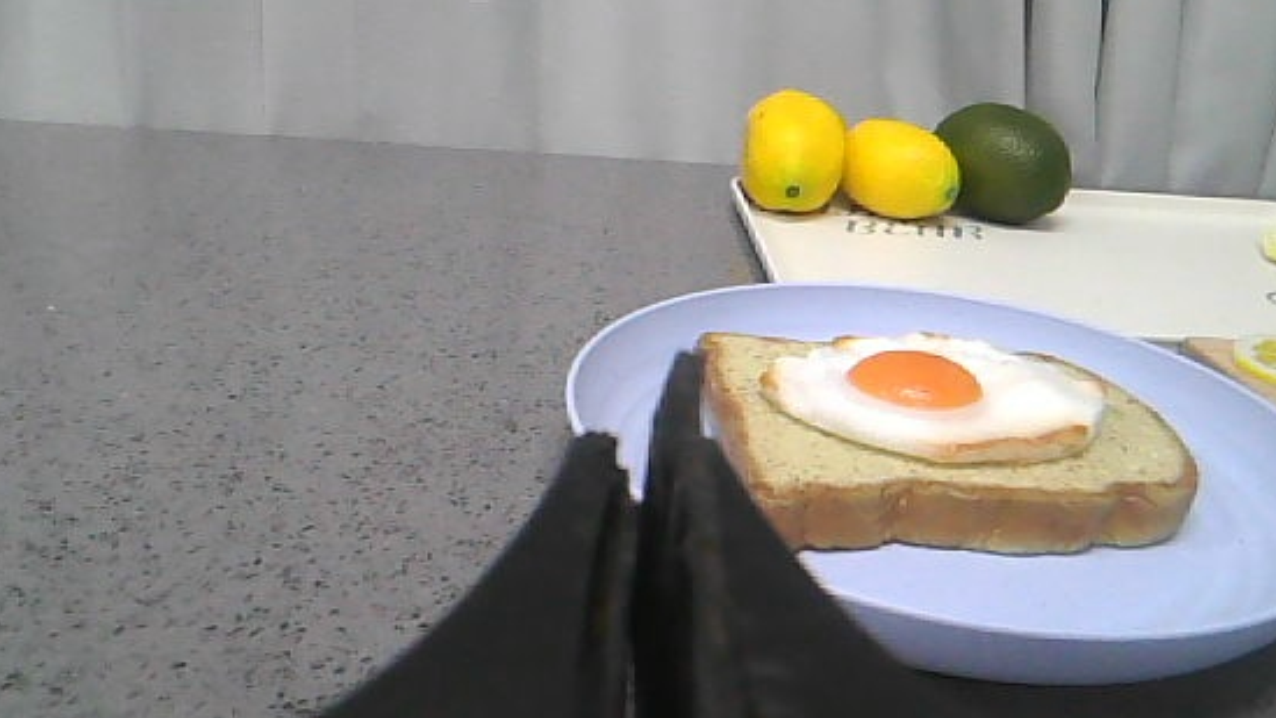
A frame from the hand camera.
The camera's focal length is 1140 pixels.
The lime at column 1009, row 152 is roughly 5.9 centimeters across.
